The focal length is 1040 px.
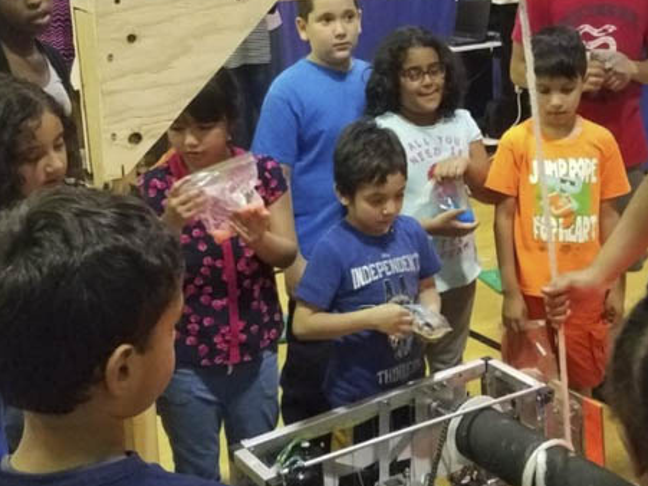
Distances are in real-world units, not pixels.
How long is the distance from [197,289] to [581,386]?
1.03 m

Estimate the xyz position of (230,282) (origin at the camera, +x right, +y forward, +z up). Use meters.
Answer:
(-0.19, 2.18, -0.08)

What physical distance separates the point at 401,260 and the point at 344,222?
0.16 metres

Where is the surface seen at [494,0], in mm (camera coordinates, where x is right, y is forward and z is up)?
(996, 5922, 1415)

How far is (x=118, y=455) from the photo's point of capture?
3.78 ft

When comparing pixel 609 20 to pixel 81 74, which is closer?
pixel 81 74

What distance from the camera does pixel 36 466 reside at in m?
1.13

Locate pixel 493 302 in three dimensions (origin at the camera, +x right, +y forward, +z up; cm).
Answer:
(66, 401, -23)

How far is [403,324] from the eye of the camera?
2.17 m

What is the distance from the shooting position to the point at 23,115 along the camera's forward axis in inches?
75.9

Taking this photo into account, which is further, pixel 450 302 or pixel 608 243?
pixel 450 302

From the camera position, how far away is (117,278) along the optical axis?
1.12 m

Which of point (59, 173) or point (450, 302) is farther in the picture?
point (450, 302)

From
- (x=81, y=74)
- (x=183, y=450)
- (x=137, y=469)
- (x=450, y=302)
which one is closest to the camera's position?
(x=137, y=469)

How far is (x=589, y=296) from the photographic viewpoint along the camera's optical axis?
2399mm

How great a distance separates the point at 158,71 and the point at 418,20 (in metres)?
5.18

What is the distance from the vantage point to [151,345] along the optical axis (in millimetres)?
1152

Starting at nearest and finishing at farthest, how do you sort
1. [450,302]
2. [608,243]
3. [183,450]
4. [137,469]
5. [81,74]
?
[137,469]
[81,74]
[608,243]
[183,450]
[450,302]

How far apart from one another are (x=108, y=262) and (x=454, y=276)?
165cm

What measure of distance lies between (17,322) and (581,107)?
82.8 inches

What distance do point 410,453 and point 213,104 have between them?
811 mm

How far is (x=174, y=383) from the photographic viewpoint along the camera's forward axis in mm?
2212

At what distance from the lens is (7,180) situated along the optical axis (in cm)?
193
